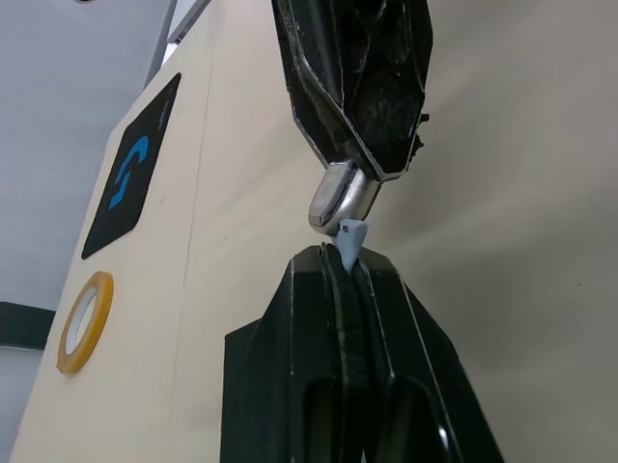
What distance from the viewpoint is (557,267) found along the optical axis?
0.114 metres

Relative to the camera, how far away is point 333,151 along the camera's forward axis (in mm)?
99

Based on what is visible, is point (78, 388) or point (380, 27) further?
point (78, 388)

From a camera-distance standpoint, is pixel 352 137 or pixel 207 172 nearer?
pixel 352 137

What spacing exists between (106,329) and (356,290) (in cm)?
40.0

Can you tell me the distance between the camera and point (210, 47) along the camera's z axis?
50.0cm

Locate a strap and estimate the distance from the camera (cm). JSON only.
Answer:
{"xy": [352, 238], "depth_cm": 7.8}

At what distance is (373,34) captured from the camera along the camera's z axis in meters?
0.075

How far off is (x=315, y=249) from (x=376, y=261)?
0.013 meters

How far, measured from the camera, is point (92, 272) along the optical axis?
508 millimetres

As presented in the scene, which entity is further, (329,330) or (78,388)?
(78,388)

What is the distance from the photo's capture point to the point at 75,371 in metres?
0.410

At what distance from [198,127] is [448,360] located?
40.1cm

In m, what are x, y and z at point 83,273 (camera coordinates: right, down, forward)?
(-0.320, 0.057, 0.538)

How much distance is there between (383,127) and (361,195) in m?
0.015

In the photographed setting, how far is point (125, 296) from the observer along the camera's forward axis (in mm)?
390

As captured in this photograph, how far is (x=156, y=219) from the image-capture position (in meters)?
0.403

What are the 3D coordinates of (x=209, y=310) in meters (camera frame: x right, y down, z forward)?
(-0.068, 0.053, 0.261)
